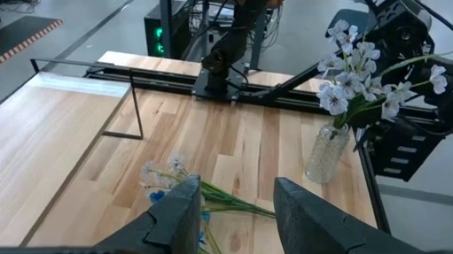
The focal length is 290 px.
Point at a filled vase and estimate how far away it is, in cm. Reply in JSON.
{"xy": [326, 153], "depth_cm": 53.4}
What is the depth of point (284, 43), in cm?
296.6
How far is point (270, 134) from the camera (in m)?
0.689
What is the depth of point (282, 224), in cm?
9.5
